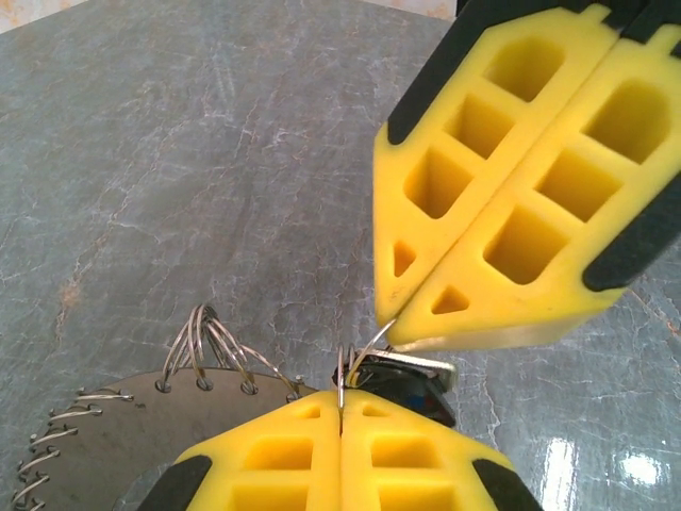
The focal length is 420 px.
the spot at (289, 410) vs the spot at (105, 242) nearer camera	spot at (289, 410)
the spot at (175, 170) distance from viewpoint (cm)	33
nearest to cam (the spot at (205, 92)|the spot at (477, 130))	spot at (477, 130)
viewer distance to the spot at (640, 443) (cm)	21
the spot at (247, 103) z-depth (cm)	40
